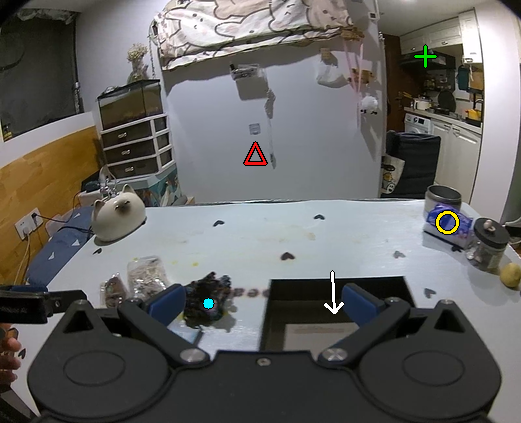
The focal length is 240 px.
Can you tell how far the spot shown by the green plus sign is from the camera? Looks like 1.800 metres.
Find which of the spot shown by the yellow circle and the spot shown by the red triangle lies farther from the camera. The spot shown by the red triangle is further.
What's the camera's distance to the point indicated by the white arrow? Roughly 0.345 metres from the viewpoint.
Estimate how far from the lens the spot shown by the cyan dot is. 0.353 metres.
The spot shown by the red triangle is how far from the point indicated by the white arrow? I'd say 1.044 metres.
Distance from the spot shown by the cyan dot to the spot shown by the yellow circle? Looks like 0.528 metres.
